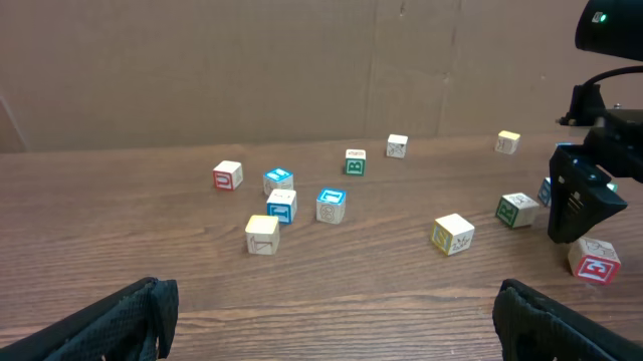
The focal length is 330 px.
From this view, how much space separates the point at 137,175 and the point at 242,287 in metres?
0.308

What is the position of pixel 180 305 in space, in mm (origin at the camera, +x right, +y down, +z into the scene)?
(-128, 112, 292)

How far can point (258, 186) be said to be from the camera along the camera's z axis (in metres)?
0.482

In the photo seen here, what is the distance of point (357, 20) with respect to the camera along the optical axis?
544mm

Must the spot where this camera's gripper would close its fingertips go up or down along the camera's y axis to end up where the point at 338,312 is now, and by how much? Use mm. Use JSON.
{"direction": "down", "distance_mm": 83}

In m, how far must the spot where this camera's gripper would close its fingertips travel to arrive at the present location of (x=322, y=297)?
0.221

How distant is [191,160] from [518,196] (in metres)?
0.493

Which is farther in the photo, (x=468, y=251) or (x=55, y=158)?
(x=55, y=158)

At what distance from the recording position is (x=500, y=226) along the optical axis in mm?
400

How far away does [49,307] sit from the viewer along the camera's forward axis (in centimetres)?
29.0

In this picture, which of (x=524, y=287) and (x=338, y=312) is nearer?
(x=524, y=287)

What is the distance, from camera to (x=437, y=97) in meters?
0.623

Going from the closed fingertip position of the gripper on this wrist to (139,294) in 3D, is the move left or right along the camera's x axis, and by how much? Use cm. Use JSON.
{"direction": "left", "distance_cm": 4.6}

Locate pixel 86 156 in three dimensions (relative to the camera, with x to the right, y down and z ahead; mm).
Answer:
(-414, -43, 569)

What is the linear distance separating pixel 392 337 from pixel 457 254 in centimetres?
13.6

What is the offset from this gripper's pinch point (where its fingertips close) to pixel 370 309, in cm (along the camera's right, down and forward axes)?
(4.4, 8.1, 19.6)

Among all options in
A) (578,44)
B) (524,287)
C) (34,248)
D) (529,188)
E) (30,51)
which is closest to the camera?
(524,287)

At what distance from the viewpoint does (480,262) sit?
1.133ft

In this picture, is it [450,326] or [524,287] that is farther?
[450,326]

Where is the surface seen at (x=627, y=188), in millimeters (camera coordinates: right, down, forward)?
(456, 10, 483)

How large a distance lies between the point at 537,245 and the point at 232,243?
346mm

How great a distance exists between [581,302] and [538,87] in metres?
0.484

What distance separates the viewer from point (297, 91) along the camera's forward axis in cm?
59.7

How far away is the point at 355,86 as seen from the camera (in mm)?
600

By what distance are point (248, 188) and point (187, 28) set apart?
296mm

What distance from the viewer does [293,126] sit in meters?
0.630

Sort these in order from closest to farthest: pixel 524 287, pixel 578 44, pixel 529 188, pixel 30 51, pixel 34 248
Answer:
pixel 524 287, pixel 578 44, pixel 34 248, pixel 529 188, pixel 30 51
